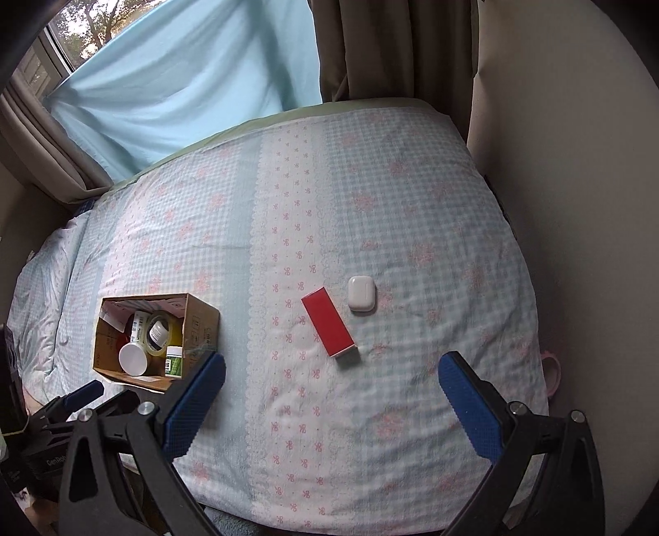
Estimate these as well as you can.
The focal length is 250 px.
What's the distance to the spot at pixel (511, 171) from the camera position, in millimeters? 519
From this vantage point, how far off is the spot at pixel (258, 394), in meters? 0.387
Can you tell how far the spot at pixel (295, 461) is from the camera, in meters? 0.329
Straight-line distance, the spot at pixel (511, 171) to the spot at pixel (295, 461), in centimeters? 84.2
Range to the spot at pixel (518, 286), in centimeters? 36.0
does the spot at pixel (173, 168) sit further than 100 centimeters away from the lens No.
